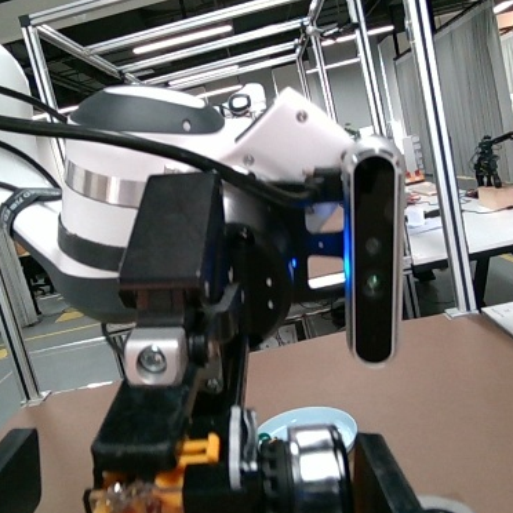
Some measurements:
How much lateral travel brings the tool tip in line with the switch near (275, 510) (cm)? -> Right 2.0 centimetres.
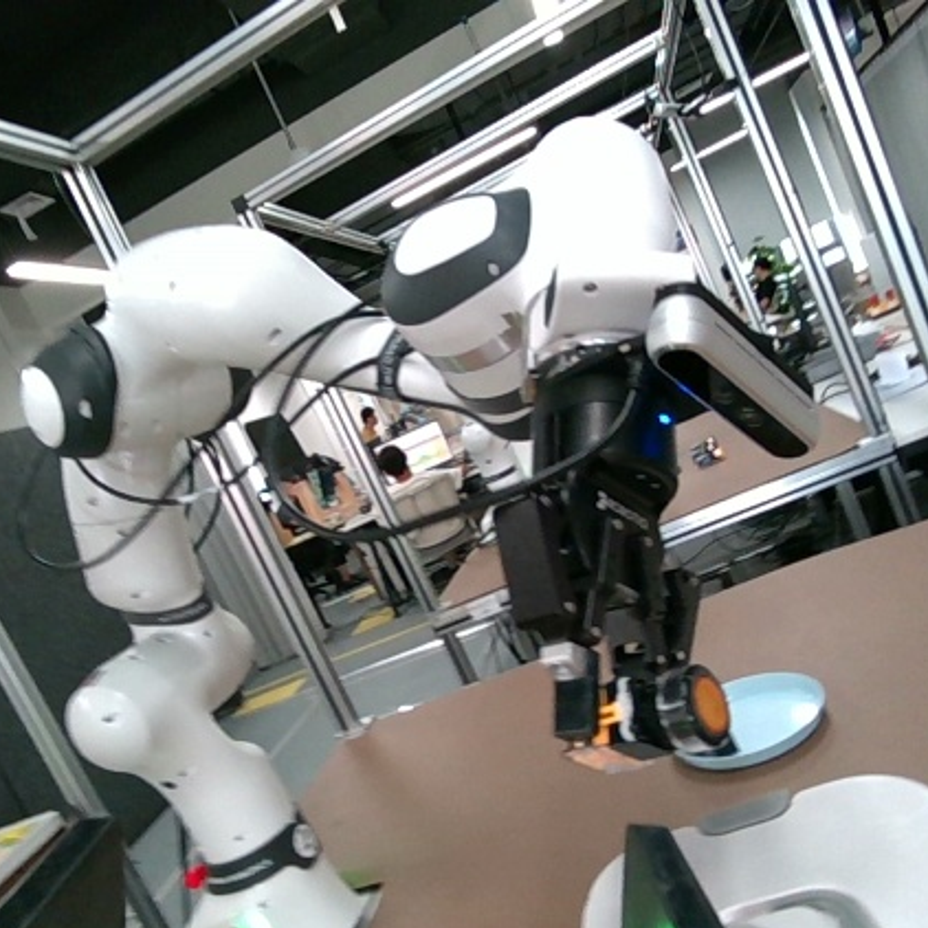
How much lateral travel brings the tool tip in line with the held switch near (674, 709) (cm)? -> Right 14.6 centimetres.
